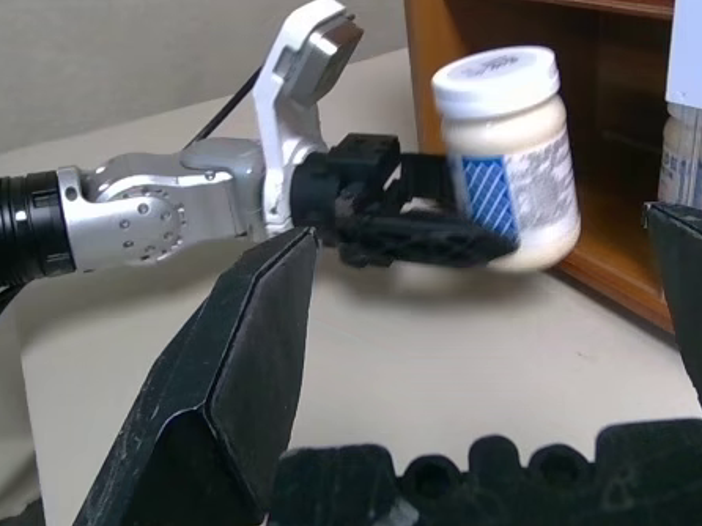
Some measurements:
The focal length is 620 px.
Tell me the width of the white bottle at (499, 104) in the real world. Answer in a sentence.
The real width of the white bottle at (499, 104) is roughly 5.2 centimetres.
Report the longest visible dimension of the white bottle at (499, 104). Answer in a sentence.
A ruler laid along the white bottle at (499, 104) would read about 10.3 centimetres.
